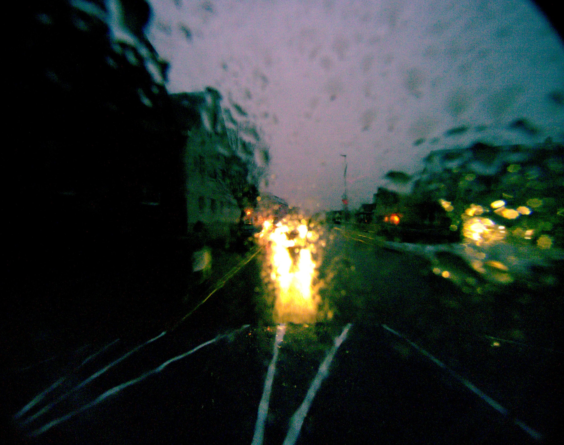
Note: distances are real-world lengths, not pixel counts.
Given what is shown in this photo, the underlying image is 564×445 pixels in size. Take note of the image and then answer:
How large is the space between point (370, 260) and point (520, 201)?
22679 mm

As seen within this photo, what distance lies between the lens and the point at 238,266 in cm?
775

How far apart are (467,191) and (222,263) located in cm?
3142

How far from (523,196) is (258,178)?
25.9 meters

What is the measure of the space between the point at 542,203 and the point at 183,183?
31579mm

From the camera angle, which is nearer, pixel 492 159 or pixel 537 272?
pixel 537 272

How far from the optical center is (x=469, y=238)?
12450 mm

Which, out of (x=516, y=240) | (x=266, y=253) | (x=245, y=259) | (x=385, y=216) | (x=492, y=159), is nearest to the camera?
(x=245, y=259)

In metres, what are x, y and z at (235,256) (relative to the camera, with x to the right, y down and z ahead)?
(-2.31, 1.56, 9.69)

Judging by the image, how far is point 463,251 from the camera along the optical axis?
403 inches

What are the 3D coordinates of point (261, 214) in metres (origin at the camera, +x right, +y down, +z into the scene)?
(-8.19, -3.86, 76.12)

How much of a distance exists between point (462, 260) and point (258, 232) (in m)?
11.8

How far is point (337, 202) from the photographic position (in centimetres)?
2166

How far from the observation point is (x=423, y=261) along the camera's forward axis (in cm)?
749

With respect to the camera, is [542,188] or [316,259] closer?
[316,259]

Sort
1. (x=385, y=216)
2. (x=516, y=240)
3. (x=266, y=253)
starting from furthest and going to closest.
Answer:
1. (x=385, y=216)
2. (x=516, y=240)
3. (x=266, y=253)

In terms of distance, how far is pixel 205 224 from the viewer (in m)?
14.6

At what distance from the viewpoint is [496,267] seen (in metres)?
6.30

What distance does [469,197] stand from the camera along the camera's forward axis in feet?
81.7

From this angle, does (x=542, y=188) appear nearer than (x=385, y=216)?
Yes

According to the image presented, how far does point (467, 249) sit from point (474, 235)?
5.97m

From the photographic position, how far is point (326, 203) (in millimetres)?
21775

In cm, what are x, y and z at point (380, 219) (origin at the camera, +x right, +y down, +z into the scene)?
(3390, -180, 6871)
